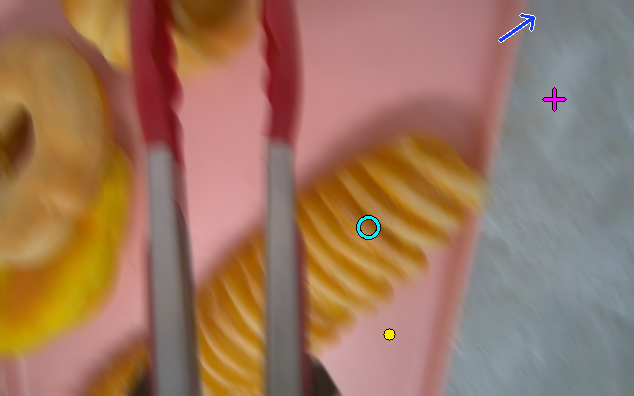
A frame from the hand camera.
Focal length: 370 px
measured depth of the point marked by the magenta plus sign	188 mm
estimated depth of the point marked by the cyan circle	169 mm
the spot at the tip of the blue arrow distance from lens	177 mm
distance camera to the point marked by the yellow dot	221 mm
